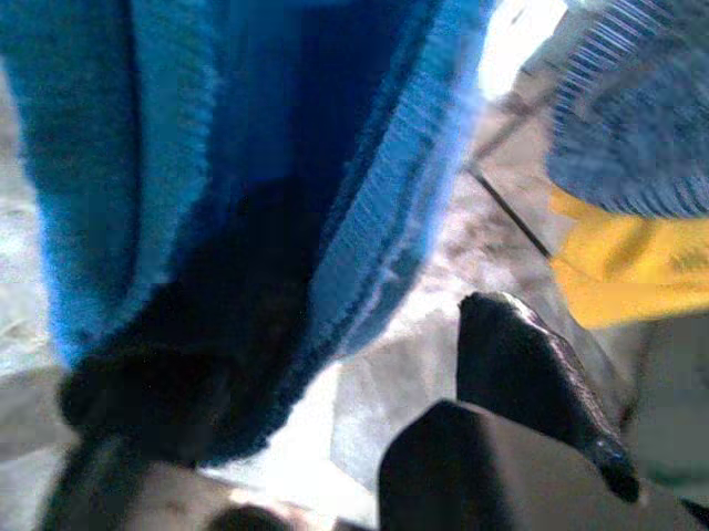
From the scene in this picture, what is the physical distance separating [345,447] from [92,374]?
0.762m

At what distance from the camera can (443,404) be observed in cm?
7.4

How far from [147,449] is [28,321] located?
940mm

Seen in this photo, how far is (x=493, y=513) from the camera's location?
2.41 inches

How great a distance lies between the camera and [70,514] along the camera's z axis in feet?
0.143

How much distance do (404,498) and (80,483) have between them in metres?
0.044

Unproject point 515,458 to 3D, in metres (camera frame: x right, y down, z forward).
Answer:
(0.024, 0.030, 0.067)

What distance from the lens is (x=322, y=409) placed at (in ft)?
2.584

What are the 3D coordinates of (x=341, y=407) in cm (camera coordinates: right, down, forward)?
(-2.5, 26.4, 79.1)

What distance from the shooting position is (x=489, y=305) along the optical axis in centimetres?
9.4

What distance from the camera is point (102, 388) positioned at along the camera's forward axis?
0.058 m

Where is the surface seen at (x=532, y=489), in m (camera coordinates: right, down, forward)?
(0.027, 0.035, 0.066)

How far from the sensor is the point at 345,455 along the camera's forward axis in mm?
751

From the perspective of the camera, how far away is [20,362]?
0.751 metres

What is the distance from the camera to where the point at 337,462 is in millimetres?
745

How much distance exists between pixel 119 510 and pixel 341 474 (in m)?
0.770

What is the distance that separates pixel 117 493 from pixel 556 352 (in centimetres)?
7.2
